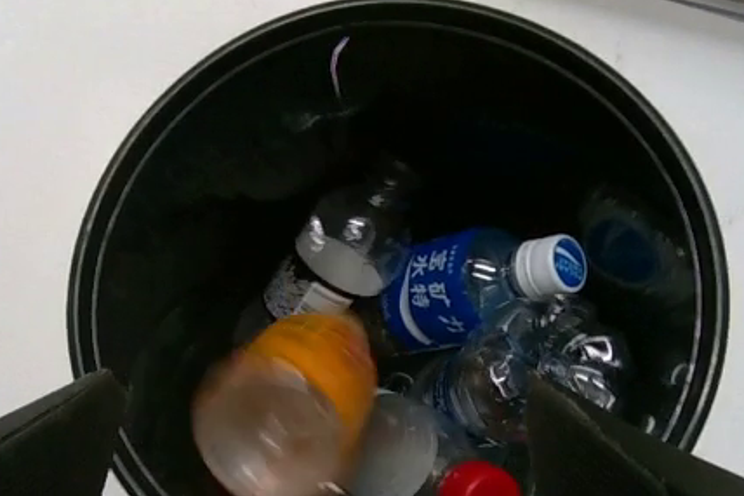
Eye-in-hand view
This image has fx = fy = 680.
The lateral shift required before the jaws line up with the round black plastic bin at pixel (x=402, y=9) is 2.6 centimeters right.
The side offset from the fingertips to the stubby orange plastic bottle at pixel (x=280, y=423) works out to 2.4 centimeters left.
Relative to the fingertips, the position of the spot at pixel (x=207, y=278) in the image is higher.
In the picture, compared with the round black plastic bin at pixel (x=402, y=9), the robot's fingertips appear lower.
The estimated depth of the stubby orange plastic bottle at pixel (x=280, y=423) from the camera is 29.6 centimeters.
